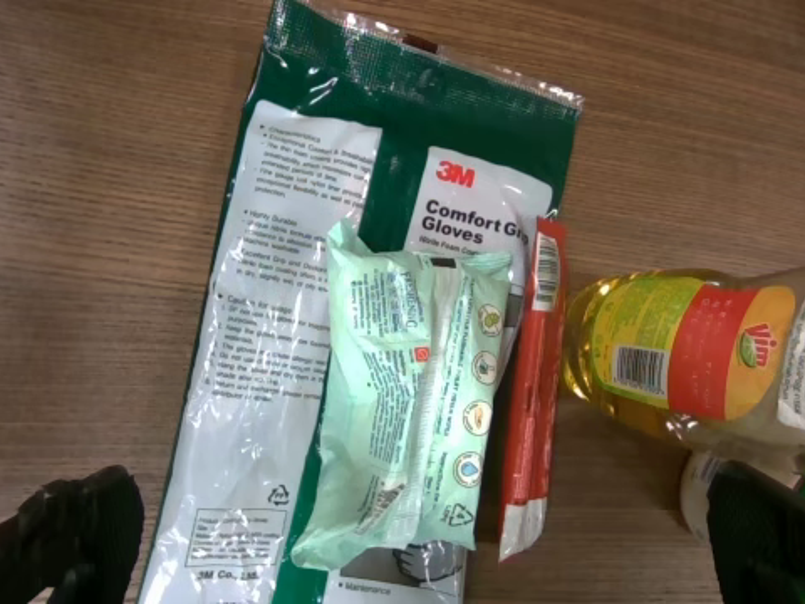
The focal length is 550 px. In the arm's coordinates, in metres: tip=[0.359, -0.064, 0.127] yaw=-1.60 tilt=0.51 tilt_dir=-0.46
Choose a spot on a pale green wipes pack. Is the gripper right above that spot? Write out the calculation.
Pale green wipes pack: pixel (398, 386)
Where the gripper would land: (357, 399)
Offset right in the image ≈ 0.013 m
Offset up in the image ≈ 0.005 m
Image right, in the arm's axes = (cos(yaw), sin(yaw)) = (cos(-1.60), sin(-1.60)) = (-0.029, -1.000)
Image up, in the arm's axes = (-sin(yaw), cos(yaw)) = (1.000, -0.029)
Move = offset right · image right + offset up · image up = 0.013 · (-0.029, -1.000) + 0.005 · (1.000, -0.029) = (0.005, -0.013) m
New position = tip + move = (0.359, -0.064) + (0.005, -0.013) = (0.364, -0.077) m
Length of the move = √(0.005² + (-0.013)²) = 0.014 m
Lined up (within 0.02 m)? 0.014 < 0.02, so yes
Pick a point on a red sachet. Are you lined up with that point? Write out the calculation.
Red sachet: pixel (534, 386)
Where the gripper would land: (357, 399)
Offset right in the image ≈ 0.076 m
Offset up in the image ≈ 0.000 m
Image right, in the arm's axes = (cos(yaw), sin(yaw)) = (cos(-1.60), sin(-1.60)) = (-0.029, -1.000)
Image up, in the arm's axes = (-sin(yaw), cos(yaw)) = (1.000, -0.029)
Move = offset right · image right + offset up · image up = 0.076 · (-0.029, -1.000) + 0.000 · (1.000, -0.029) = (-0.002, -0.076) m
New position = tip + move = (0.359, -0.064) + (-0.002, -0.076) = (0.357, -0.140) m
Length of the move = √((-0.002)² + (-0.076)²) = 0.076 m
Lined up (within 0.02 m)? 0.076 ≥ 0.02, so no
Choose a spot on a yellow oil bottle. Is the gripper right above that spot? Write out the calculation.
Yellow oil bottle: pixel (693, 343)
Where the gripper would land: (357, 399)
Offset right in the image ≈ 0.100 m
Offset up in the image ≈ 0.022 m
Image right, in the arm's axes = (cos(yaw), sin(yaw)) = (cos(-1.60), sin(-1.60)) = (-0.029, -1.000)
Image up, in the arm's axes = (-sin(yaw), cos(yaw)) = (1.000, -0.029)
Move = offset right · image right + offset up · image up = 0.100 · (-0.029, -1.000) + 0.022 · (1.000, -0.029) = (0.019, -0.101) m
New position = tip + move = (0.359, -0.064) + (0.019, -0.101) = (0.378, -0.165) m
Length of the move = √(0.019² + (-0.101)²) = 0.103 m
Lined up (within 0.02 m)? 0.103 ≥ 0.02, so no
